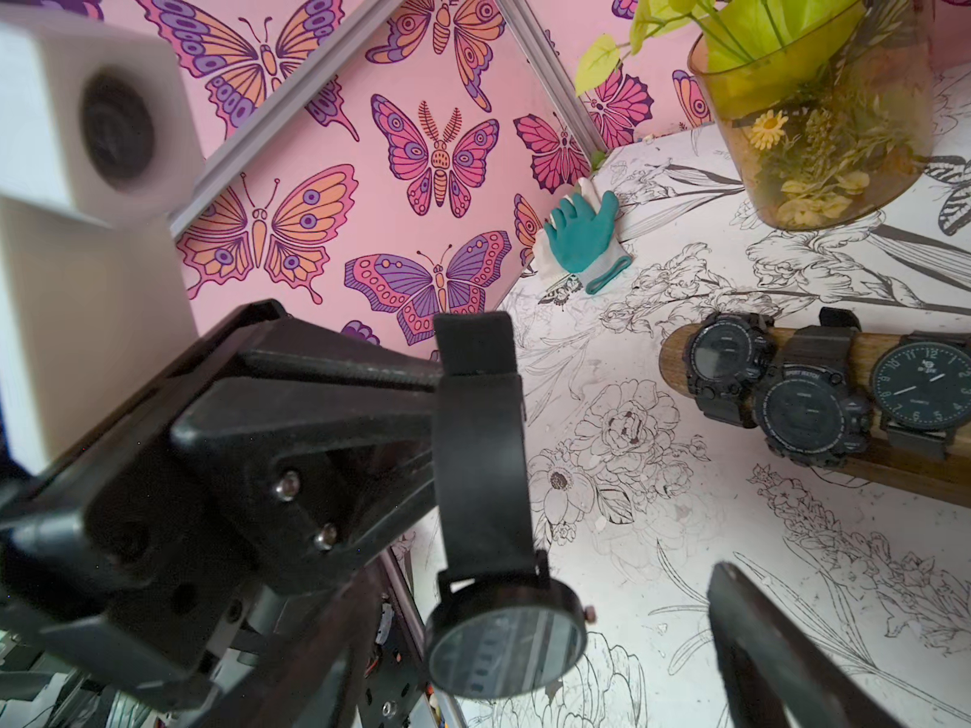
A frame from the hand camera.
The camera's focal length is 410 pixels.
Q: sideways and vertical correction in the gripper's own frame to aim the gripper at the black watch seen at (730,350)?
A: 11.5 cm right, 2.1 cm down
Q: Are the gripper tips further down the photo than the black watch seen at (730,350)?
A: yes
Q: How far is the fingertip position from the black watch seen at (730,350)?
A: 20.2 cm
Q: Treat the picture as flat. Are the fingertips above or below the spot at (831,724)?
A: above
